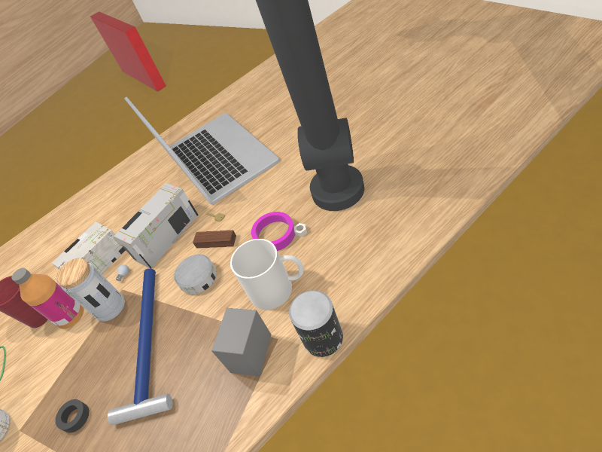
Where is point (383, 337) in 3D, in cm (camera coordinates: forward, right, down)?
(170.3, 30.5, 41.1)

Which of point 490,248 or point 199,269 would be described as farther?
point 490,248

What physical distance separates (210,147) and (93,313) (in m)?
0.55

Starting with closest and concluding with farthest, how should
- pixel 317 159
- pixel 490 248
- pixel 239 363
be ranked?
1. pixel 239 363
2. pixel 317 159
3. pixel 490 248

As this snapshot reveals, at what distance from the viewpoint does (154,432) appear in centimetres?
79.9

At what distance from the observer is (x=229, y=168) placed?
3.934ft

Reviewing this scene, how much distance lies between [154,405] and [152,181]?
64.9 centimetres

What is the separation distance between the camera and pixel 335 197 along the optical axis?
1.01 meters

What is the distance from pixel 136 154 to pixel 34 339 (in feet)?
1.95

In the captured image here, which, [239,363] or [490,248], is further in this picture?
[490,248]

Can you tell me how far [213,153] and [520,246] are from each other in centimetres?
126.4

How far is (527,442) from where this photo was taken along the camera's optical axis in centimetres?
137.9

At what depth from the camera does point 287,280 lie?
0.90 meters

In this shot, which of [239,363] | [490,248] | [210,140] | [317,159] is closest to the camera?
[239,363]

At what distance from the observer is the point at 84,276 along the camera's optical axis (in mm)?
890

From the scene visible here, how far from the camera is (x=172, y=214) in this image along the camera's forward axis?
1.06 meters

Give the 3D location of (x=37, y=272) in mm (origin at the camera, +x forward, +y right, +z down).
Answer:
(1137, -652, 114)

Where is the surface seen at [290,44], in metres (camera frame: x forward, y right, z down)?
(0.690, -0.016, -0.271)

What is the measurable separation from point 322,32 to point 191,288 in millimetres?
1047

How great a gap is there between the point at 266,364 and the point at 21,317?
21.83 inches

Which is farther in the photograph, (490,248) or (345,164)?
(490,248)

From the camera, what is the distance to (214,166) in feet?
4.00

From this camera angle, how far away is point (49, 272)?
112.7cm
